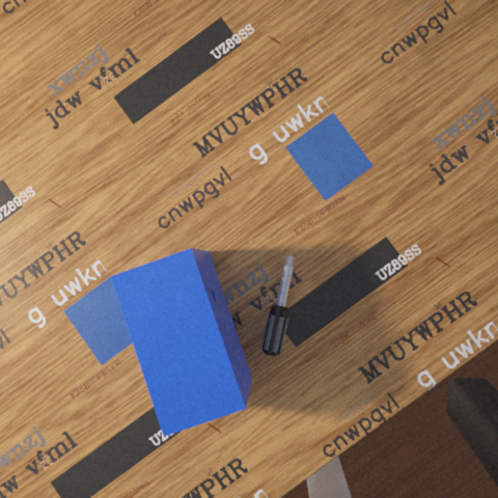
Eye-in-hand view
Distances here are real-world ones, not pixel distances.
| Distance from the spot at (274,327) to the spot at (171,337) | 4.2 inches |
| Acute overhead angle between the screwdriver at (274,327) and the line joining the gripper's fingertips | 78 degrees |
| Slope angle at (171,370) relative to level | 0 degrees |
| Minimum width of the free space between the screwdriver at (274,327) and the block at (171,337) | 0.7 inches |
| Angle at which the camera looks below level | 86 degrees |
